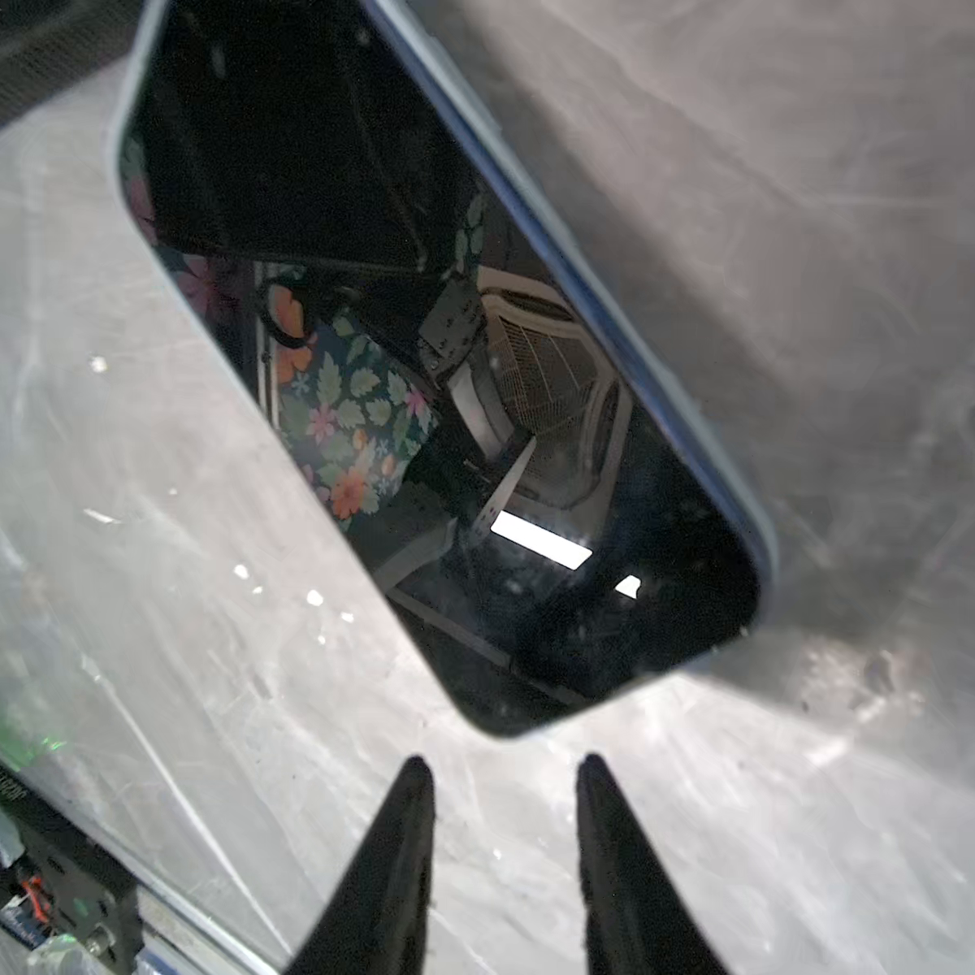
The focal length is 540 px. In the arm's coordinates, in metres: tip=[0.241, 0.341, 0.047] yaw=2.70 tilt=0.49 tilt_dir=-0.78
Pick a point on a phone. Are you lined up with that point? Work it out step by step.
Phone: at (514, 465)
Where the gripper would land: (546, 684)
Offset right in the image ≈ -0.008 m
Offset up in the image ≈ 0.045 m
Image right, in the arm's axes = (cos(yaw), sin(yaw)) = (cos(2.70), sin(2.70)) = (-0.904, 0.427)
Image up, in the arm's axes = (-sin(yaw), cos(yaw)) = (-0.427, -0.904)
Move = offset right × image right + offset up × image up = -0.008 × (-0.904, 0.427) + 0.045 × (-0.427, -0.904) = (-0.012, -0.044) m
Goal = tip + move = (0.241, 0.341) + (-0.012, -0.044) = (0.229, 0.297) m
Length of the move = √((-0.012)² + (-0.044)²) = 0.046 m
Lined up (within 0.02 m)? 0.046 ≥ 0.02, so no
